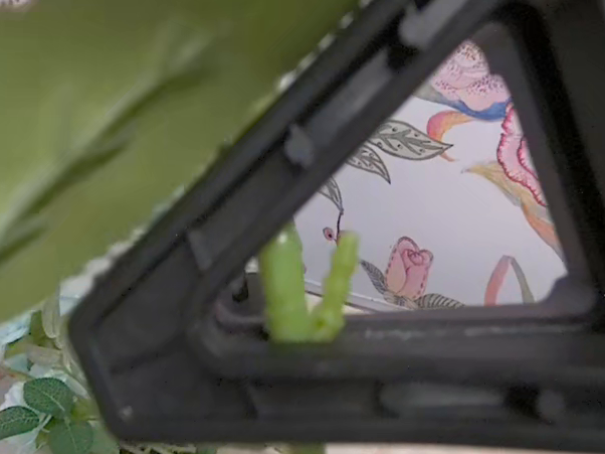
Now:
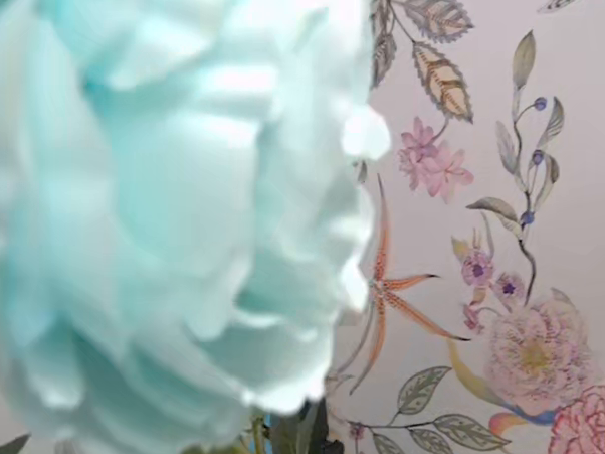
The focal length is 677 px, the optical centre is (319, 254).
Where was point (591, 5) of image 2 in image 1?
out of view
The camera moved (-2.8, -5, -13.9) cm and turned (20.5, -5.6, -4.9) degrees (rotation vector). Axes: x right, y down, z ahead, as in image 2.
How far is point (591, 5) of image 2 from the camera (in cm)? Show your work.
Match in image 1: out of view, so can't triangulate
Depth ≈ 61.7 cm
